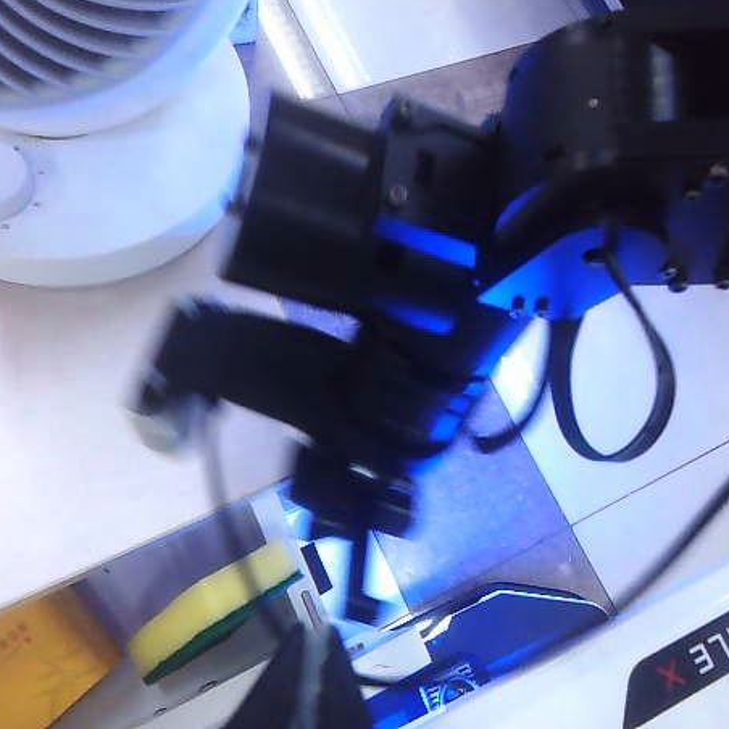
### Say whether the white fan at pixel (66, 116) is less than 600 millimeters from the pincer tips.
yes

